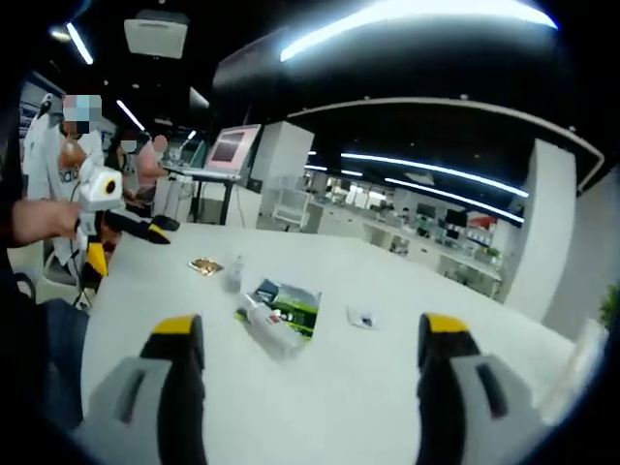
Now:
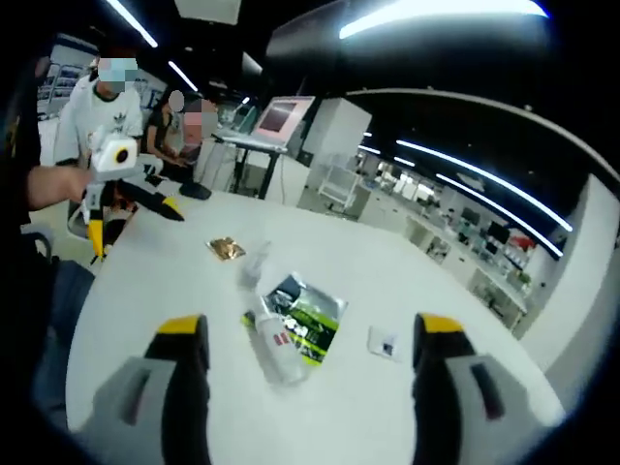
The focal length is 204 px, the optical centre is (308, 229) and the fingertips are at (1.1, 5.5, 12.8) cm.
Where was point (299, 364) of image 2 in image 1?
[295, 336]
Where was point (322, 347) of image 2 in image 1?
[308, 326]
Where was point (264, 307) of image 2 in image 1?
[251, 301]
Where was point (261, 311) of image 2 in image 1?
[249, 304]
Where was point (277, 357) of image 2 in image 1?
[274, 334]
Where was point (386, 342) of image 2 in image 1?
[364, 317]
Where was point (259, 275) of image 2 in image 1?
[240, 280]
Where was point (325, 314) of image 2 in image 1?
[304, 303]
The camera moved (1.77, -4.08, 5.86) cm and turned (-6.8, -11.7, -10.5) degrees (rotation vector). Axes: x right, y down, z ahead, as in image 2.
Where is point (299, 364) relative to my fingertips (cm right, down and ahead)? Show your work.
Match in image 1: (295, 336)
Lens distortion: too large to triangulate
Estimated depth: about 17.7 cm
Right of the camera: about -0.9 cm
Down from the camera: about 14.0 cm
Offset = (right, down, depth) - fingertips = (-0.9, 14.0, 17.7) - (1.1, 5.5, 12.8) = (-2.0, 8.5, 4.9) cm
Between the fingers? no
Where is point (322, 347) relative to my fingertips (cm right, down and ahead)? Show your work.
Match in image 1: (308, 326)
Lens distortion: too large to triangulate
Estimated depth: about 23.5 cm
Right of the camera: about 1.7 cm
Down from the camera: about 15.5 cm
Offset = (right, down, depth) - fingertips = (1.7, 15.5, 23.5) - (1.1, 5.5, 12.8) = (0.6, 10.0, 10.7) cm
Between the fingers? no
